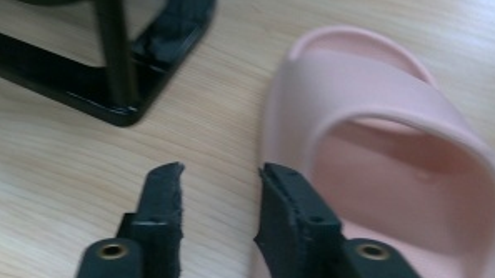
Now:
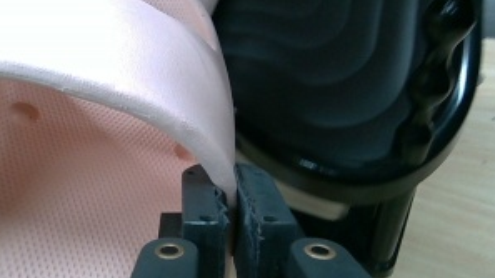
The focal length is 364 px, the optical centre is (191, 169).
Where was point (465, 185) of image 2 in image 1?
[239, 48]
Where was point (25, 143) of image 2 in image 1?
out of view
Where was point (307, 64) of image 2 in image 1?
out of view
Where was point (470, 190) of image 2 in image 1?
[241, 53]
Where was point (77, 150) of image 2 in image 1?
out of view
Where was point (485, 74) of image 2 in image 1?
out of view
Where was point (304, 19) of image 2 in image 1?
out of view
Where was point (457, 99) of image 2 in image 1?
out of view
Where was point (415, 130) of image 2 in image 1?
out of view
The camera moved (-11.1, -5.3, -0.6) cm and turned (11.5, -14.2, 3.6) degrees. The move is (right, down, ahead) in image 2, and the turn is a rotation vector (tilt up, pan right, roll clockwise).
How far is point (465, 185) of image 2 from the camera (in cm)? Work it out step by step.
In image 1: (239, 48)
Lens distortion: small
Corrected for the turn = (239, 48) rotated by (-11.5, 14.2, -3.6) degrees = (326, 115)
Shift in x = 326 - 465 = -139 px
Pixels from centre = 326 - 191 = 135 px
Depth = (focal length × move right - pixels from centre × move ahead) / shift = (364 × (-11.1) - 135 × (-0.6)) / (-139) = (-4040.4 - (-81)) / (-139) = -3959.4 / (-139) = 28.5 cm
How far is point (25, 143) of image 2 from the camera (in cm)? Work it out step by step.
In image 1: out of view, so can't triangulate
Estimated depth ≈ 16.7 cm
